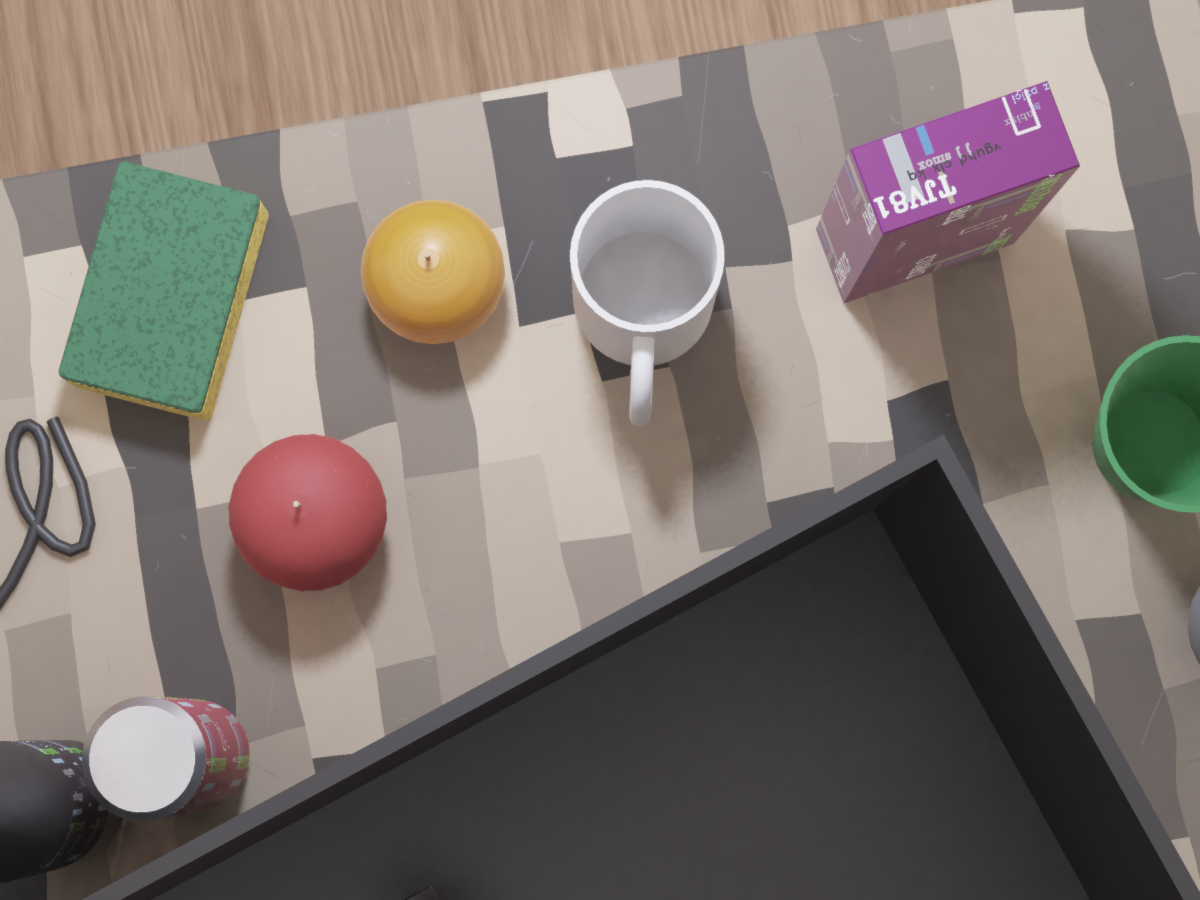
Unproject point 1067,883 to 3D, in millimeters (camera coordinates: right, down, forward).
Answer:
(223, 207, 1120)

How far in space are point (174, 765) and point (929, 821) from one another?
364mm

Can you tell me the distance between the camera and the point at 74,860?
1074mm

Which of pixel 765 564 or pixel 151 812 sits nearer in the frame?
pixel 151 812

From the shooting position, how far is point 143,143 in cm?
178.5

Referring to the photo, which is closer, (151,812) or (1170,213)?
(151,812)

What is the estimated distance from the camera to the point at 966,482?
92.5cm

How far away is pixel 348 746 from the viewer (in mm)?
1131

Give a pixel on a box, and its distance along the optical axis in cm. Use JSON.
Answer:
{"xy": [944, 191], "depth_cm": 99.6}

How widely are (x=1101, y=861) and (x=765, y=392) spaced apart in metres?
0.28

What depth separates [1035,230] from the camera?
116.1 cm

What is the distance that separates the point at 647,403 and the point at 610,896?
0.24m

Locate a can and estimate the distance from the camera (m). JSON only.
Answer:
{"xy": [164, 757], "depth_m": 0.997}

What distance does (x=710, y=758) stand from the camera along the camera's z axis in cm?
112.7

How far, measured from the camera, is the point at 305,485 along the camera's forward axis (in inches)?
42.44

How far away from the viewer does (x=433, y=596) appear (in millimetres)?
1139

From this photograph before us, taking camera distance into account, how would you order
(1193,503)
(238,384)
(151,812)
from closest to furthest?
(151,812), (1193,503), (238,384)

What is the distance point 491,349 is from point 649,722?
0.20 meters

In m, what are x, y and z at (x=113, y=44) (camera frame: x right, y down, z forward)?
(-0.372, -0.310, 1.794)
